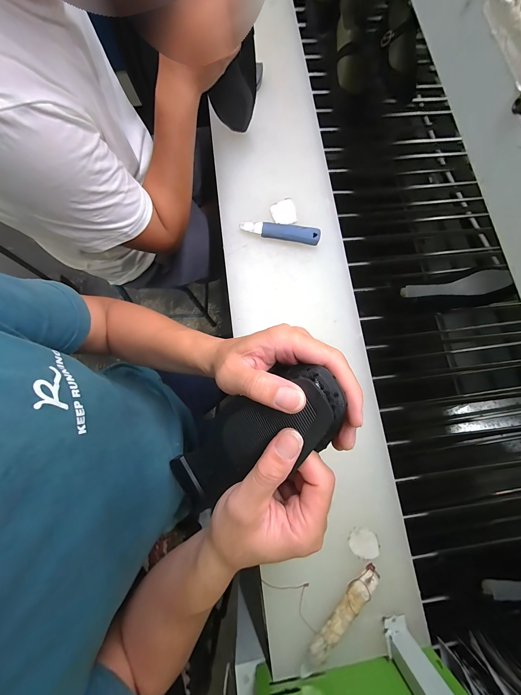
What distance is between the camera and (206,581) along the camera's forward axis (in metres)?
0.225

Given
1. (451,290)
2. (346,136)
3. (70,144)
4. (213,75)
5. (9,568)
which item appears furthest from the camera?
(346,136)

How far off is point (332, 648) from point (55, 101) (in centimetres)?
75.3

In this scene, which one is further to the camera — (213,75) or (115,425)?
(213,75)

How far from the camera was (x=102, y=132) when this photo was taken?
342mm

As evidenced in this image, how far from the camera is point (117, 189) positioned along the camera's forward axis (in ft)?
1.182

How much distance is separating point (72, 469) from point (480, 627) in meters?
0.626

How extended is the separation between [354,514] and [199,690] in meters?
0.556

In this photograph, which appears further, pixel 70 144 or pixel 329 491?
pixel 70 144

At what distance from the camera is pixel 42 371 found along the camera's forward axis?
0.230m

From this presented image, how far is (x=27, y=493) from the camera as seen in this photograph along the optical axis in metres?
0.184

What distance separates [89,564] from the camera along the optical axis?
0.704 feet

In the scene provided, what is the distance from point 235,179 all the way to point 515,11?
16.71 inches

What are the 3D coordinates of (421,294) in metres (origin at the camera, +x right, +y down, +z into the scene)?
(0.326, -0.106, 0.518)

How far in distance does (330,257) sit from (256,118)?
0.339 m

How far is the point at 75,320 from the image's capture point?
0.293 m

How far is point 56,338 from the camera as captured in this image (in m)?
0.276

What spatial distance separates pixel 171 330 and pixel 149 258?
0.386m

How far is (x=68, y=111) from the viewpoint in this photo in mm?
277

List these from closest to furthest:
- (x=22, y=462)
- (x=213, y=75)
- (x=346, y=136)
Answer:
(x=22, y=462) < (x=213, y=75) < (x=346, y=136)

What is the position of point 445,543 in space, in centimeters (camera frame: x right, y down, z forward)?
(33.0, 34.9, 45.4)

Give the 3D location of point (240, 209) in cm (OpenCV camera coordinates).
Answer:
(-4.0, -28.3, 52.4)

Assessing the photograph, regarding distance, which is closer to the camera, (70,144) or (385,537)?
(70,144)
